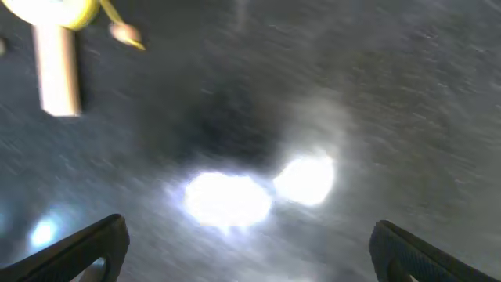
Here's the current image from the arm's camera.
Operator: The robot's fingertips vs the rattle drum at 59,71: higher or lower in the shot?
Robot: lower
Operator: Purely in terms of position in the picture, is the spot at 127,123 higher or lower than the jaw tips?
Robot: higher
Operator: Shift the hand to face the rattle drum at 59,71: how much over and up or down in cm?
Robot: left: 11.5 cm / up: 4.0 cm
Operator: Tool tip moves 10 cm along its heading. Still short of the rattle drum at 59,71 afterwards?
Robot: no
